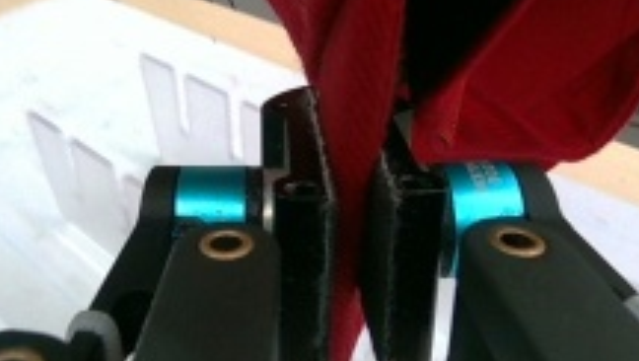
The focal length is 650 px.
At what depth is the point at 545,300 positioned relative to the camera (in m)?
0.065

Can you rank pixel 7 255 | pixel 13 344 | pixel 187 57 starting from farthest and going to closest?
pixel 187 57 → pixel 7 255 → pixel 13 344

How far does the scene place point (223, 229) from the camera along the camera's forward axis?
75 millimetres

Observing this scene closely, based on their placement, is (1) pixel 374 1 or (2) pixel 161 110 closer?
(1) pixel 374 1

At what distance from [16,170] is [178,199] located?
1.029 feet

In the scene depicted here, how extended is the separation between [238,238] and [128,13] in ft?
1.601

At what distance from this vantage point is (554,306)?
0.064 meters

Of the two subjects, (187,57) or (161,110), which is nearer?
(161,110)

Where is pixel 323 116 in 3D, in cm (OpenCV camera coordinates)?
(0.0, -0.9, 9.0)

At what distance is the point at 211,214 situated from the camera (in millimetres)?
85

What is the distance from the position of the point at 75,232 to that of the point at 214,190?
25.5cm

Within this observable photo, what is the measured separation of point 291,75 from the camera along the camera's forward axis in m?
0.428

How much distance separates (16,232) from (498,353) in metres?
0.305

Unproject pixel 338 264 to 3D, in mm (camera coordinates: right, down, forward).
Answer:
(2, 12, 93)

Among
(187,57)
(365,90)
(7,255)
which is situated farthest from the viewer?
(187,57)

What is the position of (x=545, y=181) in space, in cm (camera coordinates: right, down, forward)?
(3.0, 0.0, 8.9)

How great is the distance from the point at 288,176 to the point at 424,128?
0.022 meters

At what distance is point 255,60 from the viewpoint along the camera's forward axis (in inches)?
17.52

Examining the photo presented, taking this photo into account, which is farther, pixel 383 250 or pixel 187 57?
pixel 187 57

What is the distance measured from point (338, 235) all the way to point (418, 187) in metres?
0.014

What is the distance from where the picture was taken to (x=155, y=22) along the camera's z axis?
49.9cm

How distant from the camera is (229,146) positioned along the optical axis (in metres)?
0.313

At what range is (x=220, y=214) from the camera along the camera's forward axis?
0.281ft
